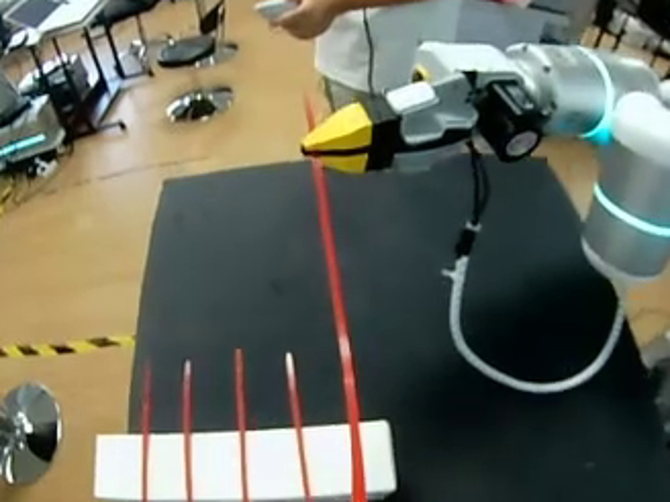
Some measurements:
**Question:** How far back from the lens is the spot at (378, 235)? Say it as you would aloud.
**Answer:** sixty-two centimetres

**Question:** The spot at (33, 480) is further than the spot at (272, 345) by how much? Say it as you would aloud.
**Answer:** fifty-four centimetres

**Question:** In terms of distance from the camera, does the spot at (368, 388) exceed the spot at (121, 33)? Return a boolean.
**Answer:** false

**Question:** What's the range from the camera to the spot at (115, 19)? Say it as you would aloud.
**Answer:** two hundred twenty-six centimetres

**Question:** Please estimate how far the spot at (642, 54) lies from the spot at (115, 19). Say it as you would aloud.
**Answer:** four hundred twenty centimetres

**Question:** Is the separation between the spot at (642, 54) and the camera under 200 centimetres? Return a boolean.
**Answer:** false

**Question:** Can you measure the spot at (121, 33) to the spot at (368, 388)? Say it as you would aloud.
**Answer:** three hundred ninety centimetres

